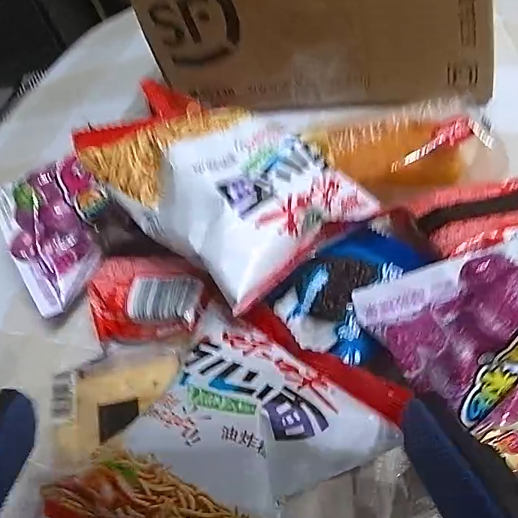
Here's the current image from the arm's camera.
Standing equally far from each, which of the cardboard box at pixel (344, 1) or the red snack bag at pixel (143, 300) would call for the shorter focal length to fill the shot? the cardboard box
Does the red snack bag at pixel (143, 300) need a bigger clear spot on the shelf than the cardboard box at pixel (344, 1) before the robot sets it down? no
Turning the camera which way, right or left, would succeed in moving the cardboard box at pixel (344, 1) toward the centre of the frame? right
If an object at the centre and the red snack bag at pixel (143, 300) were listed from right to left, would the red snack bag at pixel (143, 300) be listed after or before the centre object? after
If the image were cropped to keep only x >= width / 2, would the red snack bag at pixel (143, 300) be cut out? yes
